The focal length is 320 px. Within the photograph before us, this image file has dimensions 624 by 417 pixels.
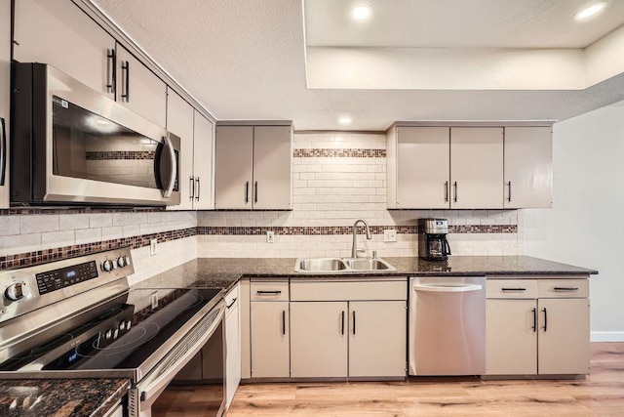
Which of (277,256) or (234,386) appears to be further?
(277,256)

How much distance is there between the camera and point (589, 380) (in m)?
2.48

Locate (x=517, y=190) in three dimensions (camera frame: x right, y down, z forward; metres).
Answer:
(1.80, -0.15, 2.79)

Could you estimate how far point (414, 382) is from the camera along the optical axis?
96.4 inches

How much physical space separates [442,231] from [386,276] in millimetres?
763

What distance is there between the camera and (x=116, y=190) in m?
1.19

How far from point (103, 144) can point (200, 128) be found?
1337 mm

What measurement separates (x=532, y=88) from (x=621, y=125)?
191 cm

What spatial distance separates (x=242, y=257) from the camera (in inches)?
120

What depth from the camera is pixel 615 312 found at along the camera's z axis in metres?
3.15

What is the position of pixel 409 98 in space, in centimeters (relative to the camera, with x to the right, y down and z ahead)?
(68, -76, 220)

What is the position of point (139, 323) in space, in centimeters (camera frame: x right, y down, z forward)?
(-71, 48, 132)

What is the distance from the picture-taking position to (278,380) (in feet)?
8.02

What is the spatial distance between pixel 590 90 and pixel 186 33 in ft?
8.10

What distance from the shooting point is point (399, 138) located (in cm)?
278

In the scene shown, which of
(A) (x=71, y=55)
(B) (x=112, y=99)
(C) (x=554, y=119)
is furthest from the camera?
(C) (x=554, y=119)

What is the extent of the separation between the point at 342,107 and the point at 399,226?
1.31 m

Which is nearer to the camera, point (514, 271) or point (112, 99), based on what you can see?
point (112, 99)

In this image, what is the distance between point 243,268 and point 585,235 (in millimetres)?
3314

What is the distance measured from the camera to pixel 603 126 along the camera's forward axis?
3.13 metres

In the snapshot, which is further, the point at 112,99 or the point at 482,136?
the point at 482,136

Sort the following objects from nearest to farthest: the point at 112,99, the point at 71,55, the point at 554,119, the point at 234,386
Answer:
the point at 71,55 → the point at 112,99 → the point at 234,386 → the point at 554,119

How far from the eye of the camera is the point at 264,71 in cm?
179
